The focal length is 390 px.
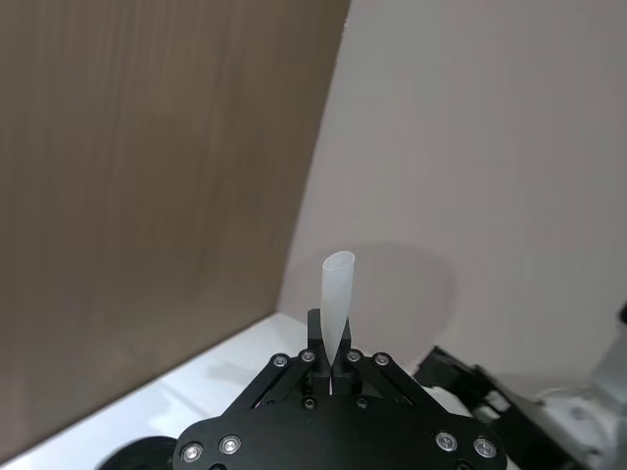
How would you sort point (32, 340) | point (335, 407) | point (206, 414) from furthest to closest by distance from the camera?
point (206, 414) > point (32, 340) > point (335, 407)

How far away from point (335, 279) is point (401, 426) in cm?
6.1

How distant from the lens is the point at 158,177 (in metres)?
0.441

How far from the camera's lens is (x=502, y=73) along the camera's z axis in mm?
582

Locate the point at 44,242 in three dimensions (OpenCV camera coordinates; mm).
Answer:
(-244, 5, 348)

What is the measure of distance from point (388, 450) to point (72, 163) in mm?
356

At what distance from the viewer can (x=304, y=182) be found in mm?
760

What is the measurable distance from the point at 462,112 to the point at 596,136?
0.187 metres

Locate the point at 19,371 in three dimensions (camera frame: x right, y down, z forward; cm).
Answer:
(-28.3, 13.0, 36.8)

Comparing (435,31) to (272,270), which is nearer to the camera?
(435,31)

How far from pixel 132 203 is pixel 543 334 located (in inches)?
25.21

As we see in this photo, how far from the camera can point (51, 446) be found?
0.413 meters

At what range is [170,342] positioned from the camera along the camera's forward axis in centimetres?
56.5

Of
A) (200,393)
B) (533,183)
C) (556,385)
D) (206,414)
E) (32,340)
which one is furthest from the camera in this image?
(556,385)

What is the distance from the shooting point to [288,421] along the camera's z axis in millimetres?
132

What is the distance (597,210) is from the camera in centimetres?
56.1

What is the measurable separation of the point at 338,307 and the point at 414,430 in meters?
0.055

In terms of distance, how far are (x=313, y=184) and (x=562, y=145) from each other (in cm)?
41.8

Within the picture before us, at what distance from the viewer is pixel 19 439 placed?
39.1 cm

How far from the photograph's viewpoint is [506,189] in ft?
2.001

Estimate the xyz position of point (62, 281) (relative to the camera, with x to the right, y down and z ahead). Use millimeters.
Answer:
(-247, 44, 377)

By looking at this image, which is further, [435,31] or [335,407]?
[435,31]

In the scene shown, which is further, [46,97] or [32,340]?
[32,340]
